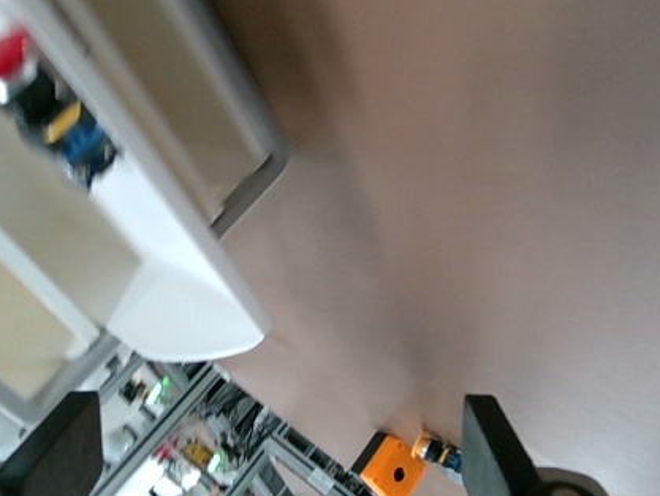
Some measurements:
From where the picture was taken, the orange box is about 925 mm away.
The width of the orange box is 89 mm.
